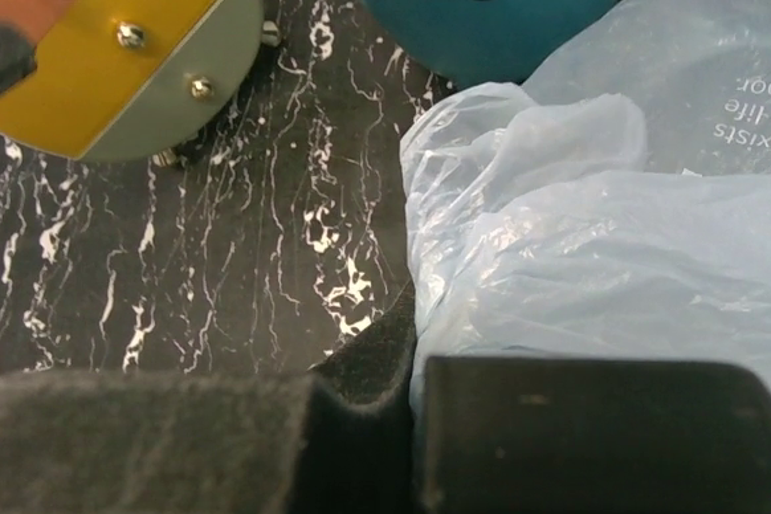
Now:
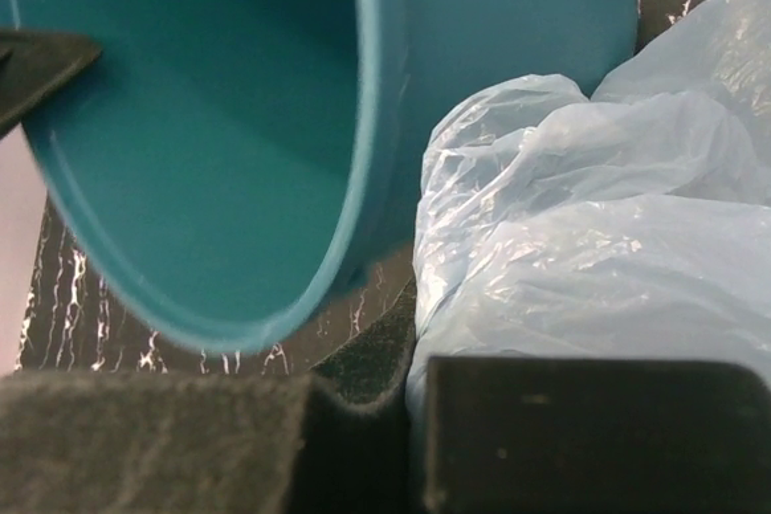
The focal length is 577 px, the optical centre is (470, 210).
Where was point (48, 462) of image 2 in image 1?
on the gripper
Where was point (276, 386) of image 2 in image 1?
on the gripper
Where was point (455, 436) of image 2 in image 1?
on the gripper
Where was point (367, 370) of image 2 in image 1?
on the gripper
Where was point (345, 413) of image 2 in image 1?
on the gripper
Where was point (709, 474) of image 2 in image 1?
on the gripper
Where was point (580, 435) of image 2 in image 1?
on the gripper
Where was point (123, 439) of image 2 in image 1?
on the gripper
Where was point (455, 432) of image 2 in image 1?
on the gripper
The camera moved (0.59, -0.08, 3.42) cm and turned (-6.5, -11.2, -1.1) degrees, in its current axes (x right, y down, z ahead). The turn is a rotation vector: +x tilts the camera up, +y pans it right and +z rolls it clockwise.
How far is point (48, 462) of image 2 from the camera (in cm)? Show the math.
Match in image 1: it moves with the camera, so can't triangulate
Depth by eye ≈ 3.0 cm
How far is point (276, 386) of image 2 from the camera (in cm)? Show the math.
Match in image 1: it moves with the camera, so can't triangulate
Depth by eye ≈ 3.3 cm
